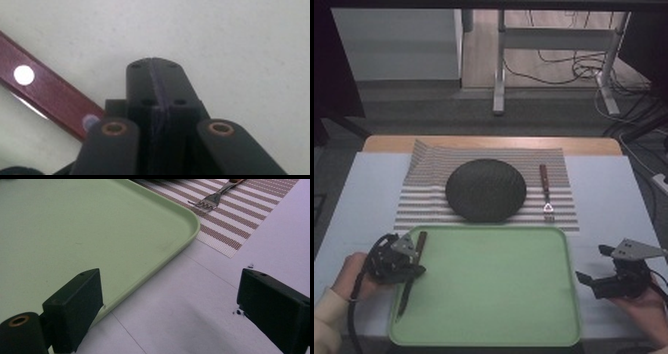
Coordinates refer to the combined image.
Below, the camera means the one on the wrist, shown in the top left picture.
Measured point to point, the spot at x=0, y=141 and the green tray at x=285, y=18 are 0.117 meters apart.
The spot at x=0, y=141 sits 0.101 meters from the camera.
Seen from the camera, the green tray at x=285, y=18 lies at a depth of 0.125 meters.
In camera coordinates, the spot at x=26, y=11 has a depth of 0.111 meters.
